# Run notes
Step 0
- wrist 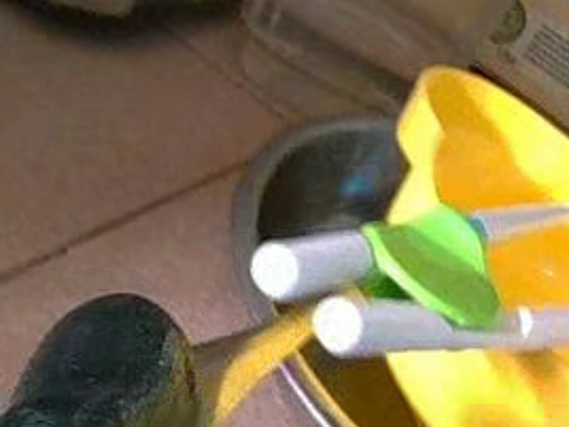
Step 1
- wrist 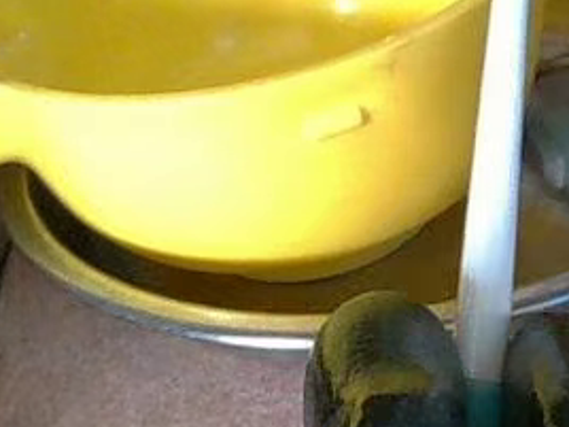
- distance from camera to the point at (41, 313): 19.9 cm
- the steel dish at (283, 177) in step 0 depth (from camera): 23.1 cm
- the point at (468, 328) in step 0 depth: 12.3 cm
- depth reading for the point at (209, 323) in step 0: 21.2 cm
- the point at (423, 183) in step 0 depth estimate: 19.0 cm
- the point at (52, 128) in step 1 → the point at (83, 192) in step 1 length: 1.3 cm
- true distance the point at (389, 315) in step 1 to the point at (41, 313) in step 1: 12.6 cm
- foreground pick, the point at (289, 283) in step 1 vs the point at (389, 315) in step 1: the point at (389, 315) in step 1
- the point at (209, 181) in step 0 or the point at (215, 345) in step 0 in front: the point at (215, 345) in step 0
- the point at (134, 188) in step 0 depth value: 24.3 cm
